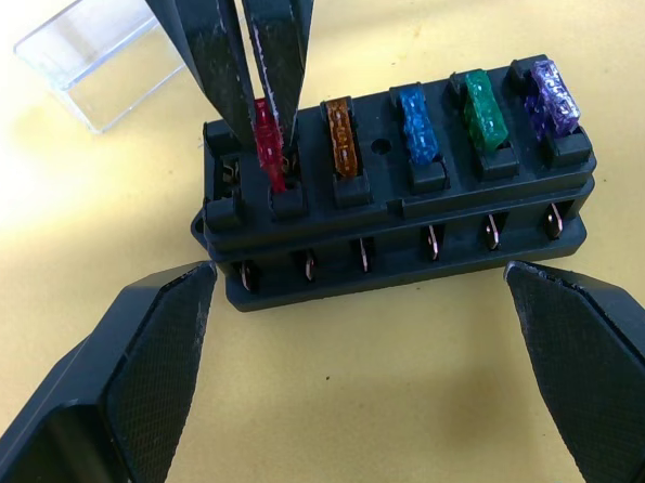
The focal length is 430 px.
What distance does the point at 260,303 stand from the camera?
11.9 centimetres

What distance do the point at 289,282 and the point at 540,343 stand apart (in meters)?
0.063

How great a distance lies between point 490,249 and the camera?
0.116 metres

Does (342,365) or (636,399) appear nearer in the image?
(636,399)

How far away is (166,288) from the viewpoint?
7.6 cm

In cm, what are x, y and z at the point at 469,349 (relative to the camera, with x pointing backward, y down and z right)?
(-11.2, 2.8, 3.9)

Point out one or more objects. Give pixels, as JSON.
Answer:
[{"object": "clear cover", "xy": [98, 51]}]

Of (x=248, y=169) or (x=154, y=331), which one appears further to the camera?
(x=248, y=169)

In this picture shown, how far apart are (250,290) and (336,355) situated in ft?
0.097

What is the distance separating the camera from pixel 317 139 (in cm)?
11.6

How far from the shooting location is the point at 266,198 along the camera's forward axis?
0.109 metres

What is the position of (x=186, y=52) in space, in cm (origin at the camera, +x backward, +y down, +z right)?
(-7.5, -3.4, -2.4)

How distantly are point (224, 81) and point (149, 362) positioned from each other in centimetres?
5.1

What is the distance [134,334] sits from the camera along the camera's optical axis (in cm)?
6.4

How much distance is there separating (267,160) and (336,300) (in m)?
0.047

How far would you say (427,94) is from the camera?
11.8 centimetres

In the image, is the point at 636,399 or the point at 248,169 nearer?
the point at 636,399

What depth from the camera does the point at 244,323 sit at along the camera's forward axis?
12.5 cm
